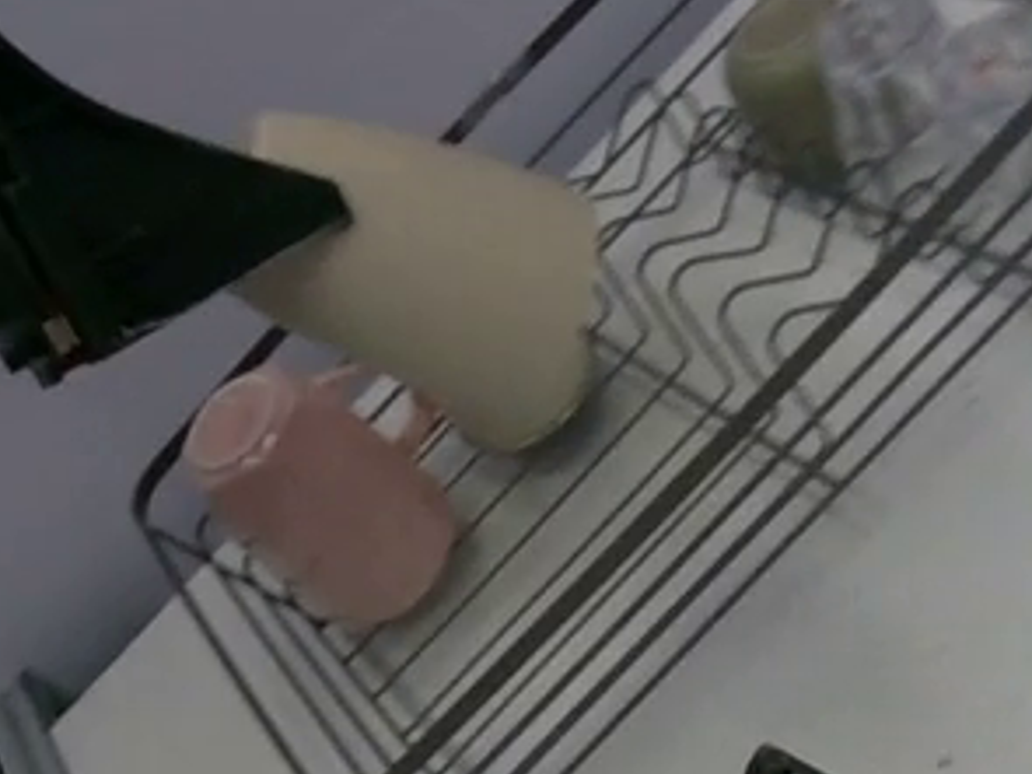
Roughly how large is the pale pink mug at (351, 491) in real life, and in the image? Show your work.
Actual span ≈ 12.5 cm
Endpoints: (239, 379), (439, 580)
Span in the image = √((439 − 239)² + (580 − 379)²) = 284 px
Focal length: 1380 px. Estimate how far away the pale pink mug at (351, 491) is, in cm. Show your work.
Depth = focal length × actual span ÷ span in the image = 1380 × 12.5 ÷ 284 = 60.7 cm
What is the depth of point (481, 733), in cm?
59.1
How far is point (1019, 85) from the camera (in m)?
0.470
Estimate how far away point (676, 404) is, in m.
0.621
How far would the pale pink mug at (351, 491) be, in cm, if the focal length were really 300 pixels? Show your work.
Depth = focal length × actual span ÷ span in the image = 300 × 12.5 ÷ 284 = 13.2 cm
